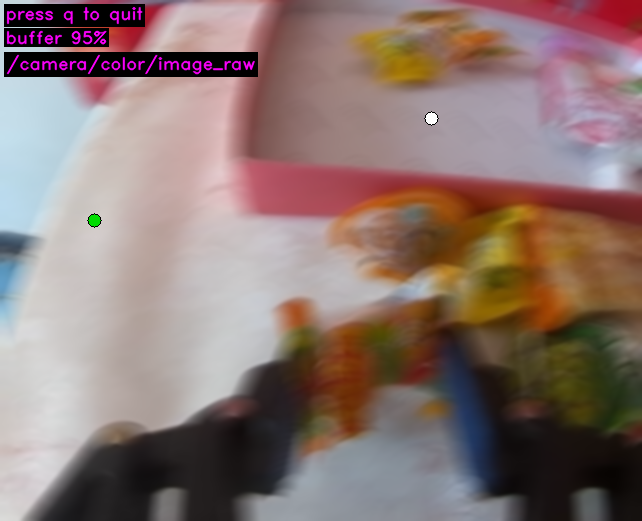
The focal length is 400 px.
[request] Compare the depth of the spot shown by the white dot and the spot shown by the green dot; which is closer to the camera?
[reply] the spot shown by the green dot
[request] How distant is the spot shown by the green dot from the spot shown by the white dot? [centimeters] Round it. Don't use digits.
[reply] sixteen centimetres
